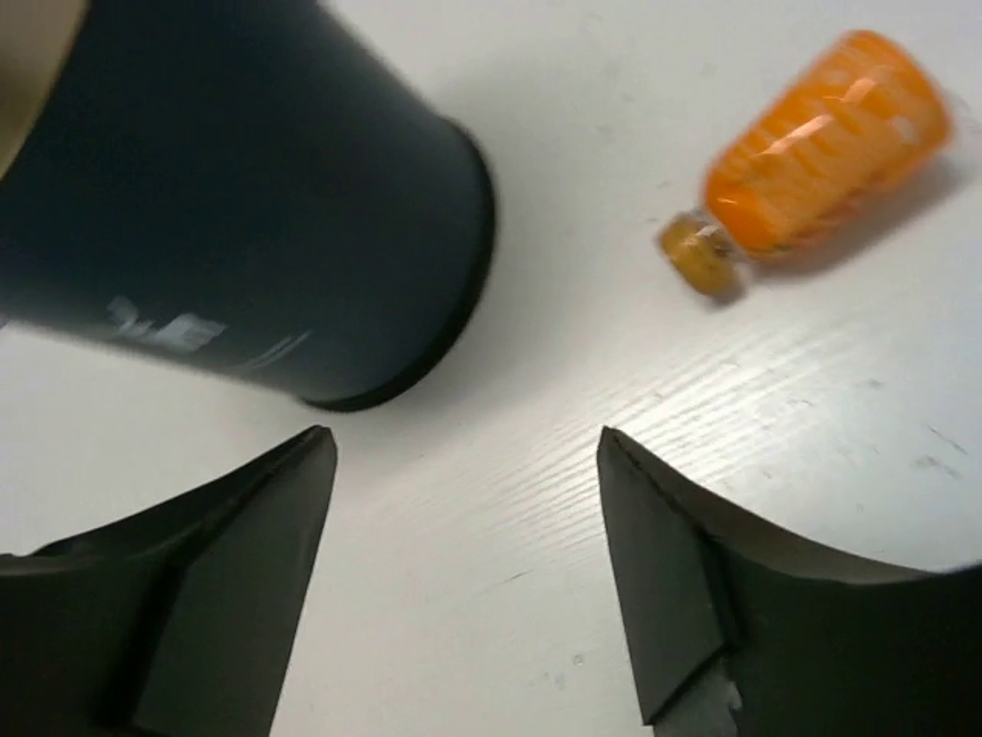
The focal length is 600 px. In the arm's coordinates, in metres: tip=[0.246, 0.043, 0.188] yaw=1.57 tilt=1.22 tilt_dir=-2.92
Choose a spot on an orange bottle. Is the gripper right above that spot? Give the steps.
Orange bottle: pixel (861, 118)
Spot straight below the gripper: (670, 495)
Offset right in the image ≈ 0.102 m
Offset up in the image ≈ 0.134 m
Image right, in the arm's axes = (cos(yaw), sin(yaw)) = (cos(1.57), sin(1.57)) = (0.001, 1.000)
Image up, in the arm's axes = (-sin(yaw), cos(yaw)) = (-1.000, 0.001)
Move = offset right * image right + offset up * image up = 0.102 * (0.001, 1.000) + 0.134 * (-1.000, 0.001) = (-0.134, 0.102) m
Goal = tip + move = (0.246, 0.043) + (-0.134, 0.102) = (0.112, 0.145) m
Distance to move = sqrt((-0.134)^2 + 0.102^2) = 0.168 m
Lined up (within 0.02 m)? 0.168 >= 0.02, so no
